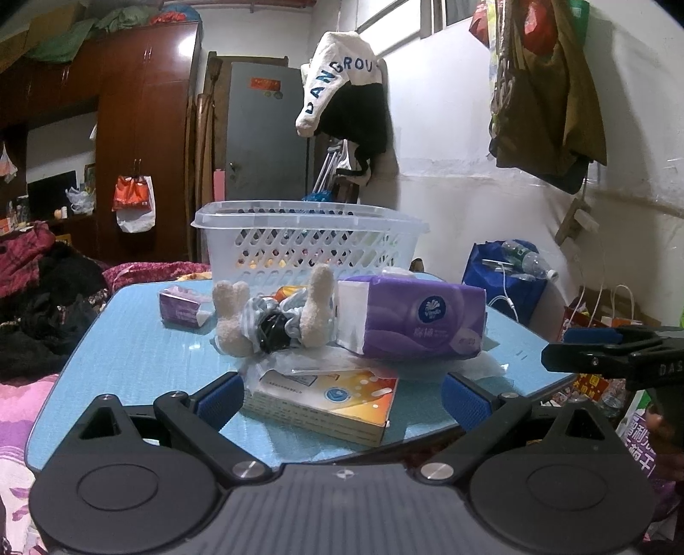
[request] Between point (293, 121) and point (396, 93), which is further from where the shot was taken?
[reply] point (293, 121)
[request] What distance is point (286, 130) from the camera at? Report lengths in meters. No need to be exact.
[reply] about 2.5 m
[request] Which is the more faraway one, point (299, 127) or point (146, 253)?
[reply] point (146, 253)
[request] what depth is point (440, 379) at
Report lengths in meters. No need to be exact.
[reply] about 0.3 m
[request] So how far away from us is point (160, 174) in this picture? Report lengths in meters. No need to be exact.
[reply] about 2.0 m
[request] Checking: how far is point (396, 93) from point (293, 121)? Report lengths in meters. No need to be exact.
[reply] about 1.5 m
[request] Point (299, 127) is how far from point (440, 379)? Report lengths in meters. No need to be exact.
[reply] about 1.4 m
